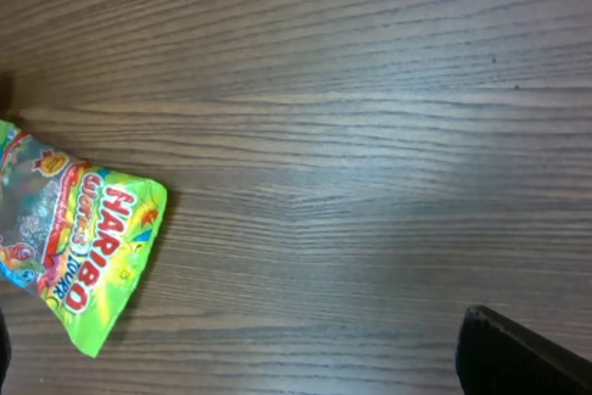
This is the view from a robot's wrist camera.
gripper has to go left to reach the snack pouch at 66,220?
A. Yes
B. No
A
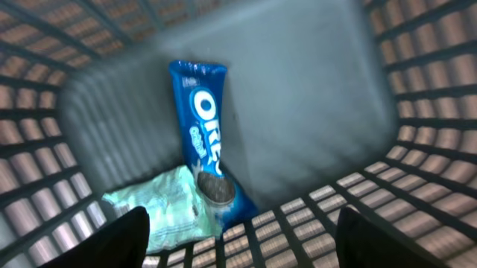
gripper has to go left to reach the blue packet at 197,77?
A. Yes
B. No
A
